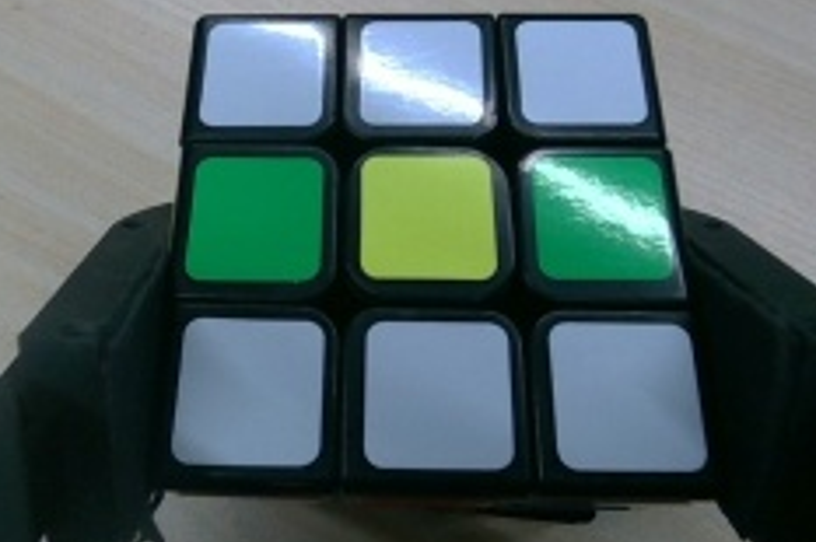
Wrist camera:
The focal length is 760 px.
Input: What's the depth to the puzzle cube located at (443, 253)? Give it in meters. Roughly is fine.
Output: 0.07 m
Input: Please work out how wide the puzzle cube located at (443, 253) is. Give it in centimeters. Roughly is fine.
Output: 5 cm
